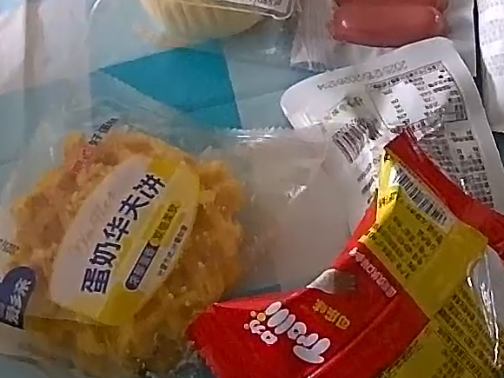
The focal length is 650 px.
### With the camera turned upside down around its lens axis, which side of the yellow waffle cake would the red-and-yellow Trolli pack be on, right or left?
left

### If the picture were rotated 90 degrees to the left, would the yellow waffle cake sit above or below the red-and-yellow Trolli pack?
below

### In top-left-origin pixel coordinates, would checking whether the y of the red-and-yellow Trolli pack is below the y of the yellow waffle cake numerically return true?
no

